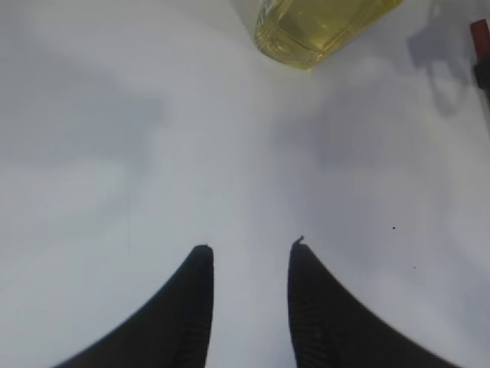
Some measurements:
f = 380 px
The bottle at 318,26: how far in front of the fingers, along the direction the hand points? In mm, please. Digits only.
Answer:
173
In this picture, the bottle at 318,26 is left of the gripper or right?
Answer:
right
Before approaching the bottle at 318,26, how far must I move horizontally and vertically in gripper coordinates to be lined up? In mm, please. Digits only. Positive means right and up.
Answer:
[46, 72]
